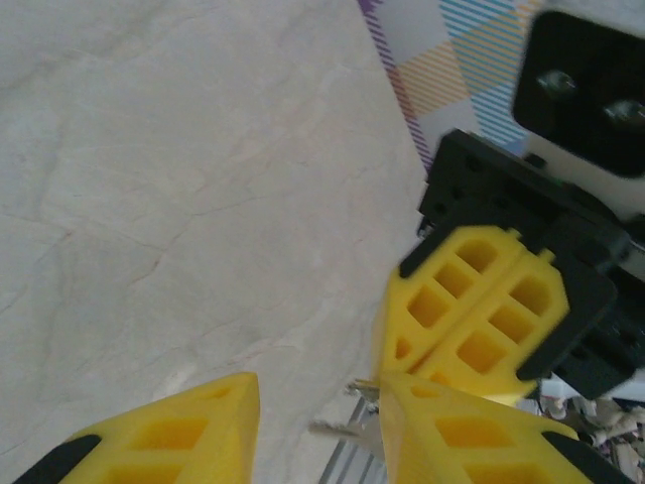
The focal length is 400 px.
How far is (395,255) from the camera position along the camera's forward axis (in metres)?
0.50

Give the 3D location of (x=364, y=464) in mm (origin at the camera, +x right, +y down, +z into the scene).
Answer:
(48, 221, 394)

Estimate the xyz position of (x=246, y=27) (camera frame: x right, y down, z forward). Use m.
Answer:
(-0.064, -0.196, 0.357)

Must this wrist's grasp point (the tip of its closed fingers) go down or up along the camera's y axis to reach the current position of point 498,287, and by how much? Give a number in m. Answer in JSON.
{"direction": "up", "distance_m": 0.022}

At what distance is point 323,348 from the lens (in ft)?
1.22

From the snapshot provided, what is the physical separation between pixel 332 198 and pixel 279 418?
218 mm

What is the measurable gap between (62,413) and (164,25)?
26.6 centimetres

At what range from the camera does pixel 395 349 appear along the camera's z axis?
114 mm

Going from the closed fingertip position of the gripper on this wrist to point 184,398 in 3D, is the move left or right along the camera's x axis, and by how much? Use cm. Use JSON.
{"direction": "left", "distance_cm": 2.6}

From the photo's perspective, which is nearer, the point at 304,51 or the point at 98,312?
the point at 98,312

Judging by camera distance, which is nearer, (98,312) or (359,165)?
(98,312)

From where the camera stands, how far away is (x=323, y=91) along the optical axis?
17.12 inches

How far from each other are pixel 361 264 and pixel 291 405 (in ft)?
0.57

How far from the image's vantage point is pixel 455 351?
11.1 cm

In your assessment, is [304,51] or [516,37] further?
[516,37]

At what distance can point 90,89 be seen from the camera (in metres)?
0.24

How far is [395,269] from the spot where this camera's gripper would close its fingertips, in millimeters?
49

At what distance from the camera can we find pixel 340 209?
0.42m

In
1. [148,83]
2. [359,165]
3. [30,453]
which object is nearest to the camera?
[30,453]

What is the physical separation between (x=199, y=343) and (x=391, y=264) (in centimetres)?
28.4

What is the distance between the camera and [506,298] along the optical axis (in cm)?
11.4

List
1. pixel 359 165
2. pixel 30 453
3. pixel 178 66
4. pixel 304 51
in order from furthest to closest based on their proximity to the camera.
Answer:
pixel 359 165 > pixel 304 51 > pixel 178 66 > pixel 30 453

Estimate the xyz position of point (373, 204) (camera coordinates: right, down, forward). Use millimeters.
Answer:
(68, -47, 479)

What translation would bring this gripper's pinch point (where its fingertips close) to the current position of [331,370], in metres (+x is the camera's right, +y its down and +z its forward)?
(0.013, 0.086, 0.283)

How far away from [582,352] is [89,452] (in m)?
0.16

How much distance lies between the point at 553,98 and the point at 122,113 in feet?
0.81

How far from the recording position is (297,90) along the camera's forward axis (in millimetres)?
400
